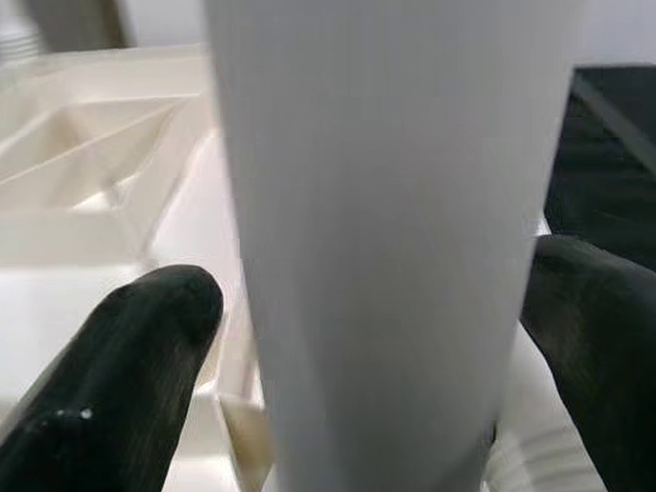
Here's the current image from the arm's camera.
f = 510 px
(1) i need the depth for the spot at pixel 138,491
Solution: ~2.5 inches
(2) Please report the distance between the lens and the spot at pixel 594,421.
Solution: ~2.7 inches
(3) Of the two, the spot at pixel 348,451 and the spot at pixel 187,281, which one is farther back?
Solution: The spot at pixel 187,281
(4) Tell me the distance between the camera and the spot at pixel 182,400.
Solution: ~3.0 inches
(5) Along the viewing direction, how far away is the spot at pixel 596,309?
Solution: ~2.9 inches
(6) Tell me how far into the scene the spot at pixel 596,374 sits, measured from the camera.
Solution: ~2.7 inches
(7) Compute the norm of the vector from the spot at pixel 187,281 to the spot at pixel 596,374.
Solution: ~2.6 inches
